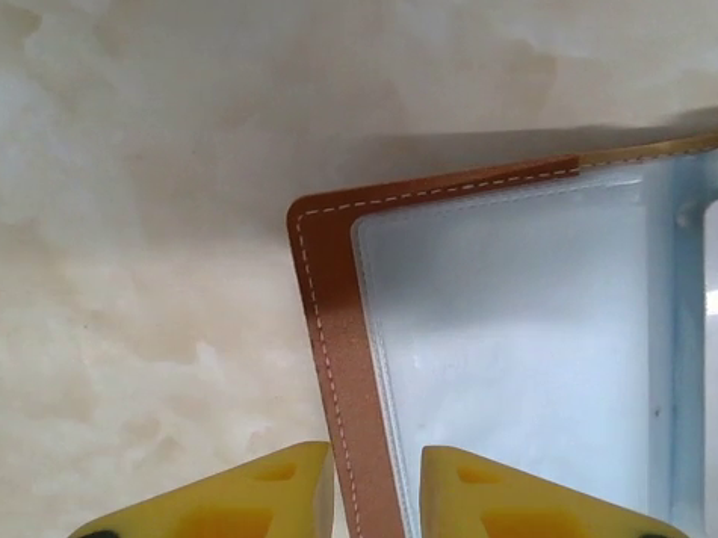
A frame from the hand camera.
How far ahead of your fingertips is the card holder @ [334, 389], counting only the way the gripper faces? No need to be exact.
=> Roughly 0.04 m.
